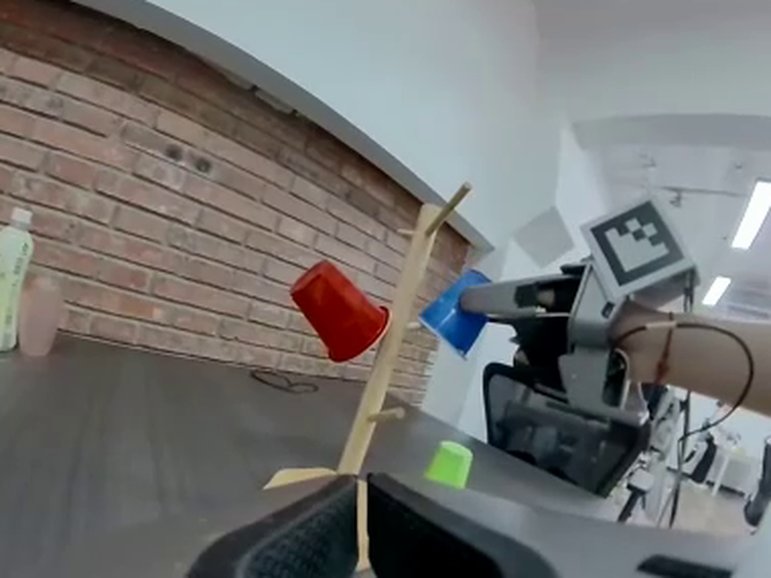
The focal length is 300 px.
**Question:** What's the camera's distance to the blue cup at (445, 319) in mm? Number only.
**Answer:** 286

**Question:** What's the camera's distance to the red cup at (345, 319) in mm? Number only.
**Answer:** 259

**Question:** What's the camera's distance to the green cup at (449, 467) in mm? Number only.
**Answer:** 377

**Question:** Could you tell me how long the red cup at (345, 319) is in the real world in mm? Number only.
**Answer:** 84

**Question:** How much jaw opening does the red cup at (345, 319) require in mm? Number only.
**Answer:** 51

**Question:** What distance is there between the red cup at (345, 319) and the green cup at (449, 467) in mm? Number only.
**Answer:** 268

